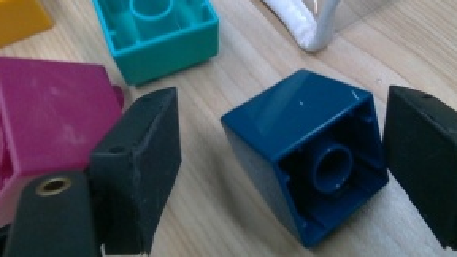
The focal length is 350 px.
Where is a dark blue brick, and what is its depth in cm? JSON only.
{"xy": [307, 154], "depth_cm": 8.0}
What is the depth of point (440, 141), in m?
0.067
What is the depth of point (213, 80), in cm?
11.9
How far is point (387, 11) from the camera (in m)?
0.140
